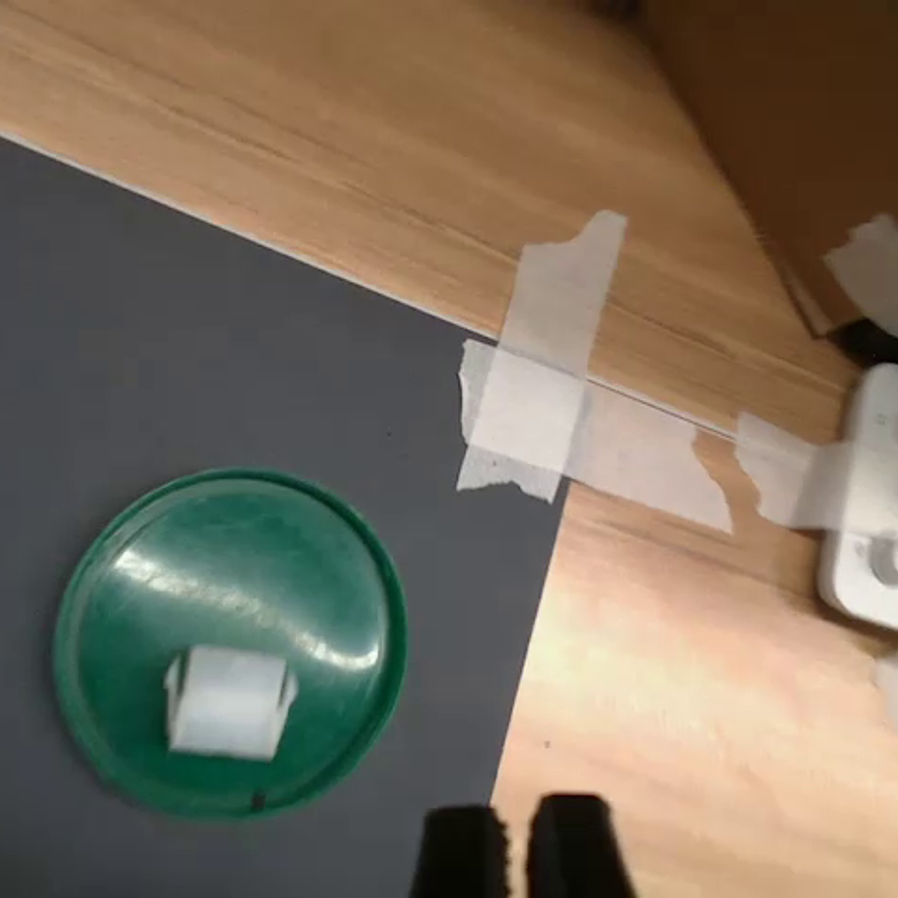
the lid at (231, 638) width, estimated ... 8.8 centimetres.
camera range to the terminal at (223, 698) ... 27.5 centimetres.
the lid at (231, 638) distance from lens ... 29.2 centimetres.
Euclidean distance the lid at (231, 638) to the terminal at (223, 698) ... 2.0 centimetres.
